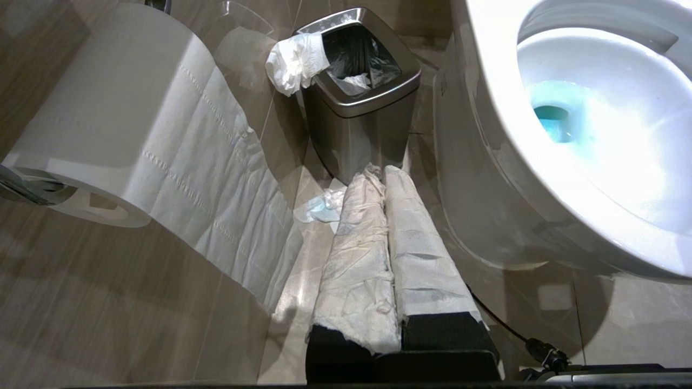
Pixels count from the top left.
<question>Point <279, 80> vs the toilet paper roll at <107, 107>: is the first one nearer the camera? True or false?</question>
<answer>false</answer>
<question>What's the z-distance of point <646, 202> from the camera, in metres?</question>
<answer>~0.480 m</answer>
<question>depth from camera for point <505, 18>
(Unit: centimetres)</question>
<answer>~48.3 cm</answer>
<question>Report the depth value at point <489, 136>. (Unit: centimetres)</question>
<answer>~43.8 cm</answer>
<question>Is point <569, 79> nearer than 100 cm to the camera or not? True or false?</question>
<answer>true</answer>
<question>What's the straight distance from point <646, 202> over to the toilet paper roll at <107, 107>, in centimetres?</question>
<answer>~61.5 cm</answer>
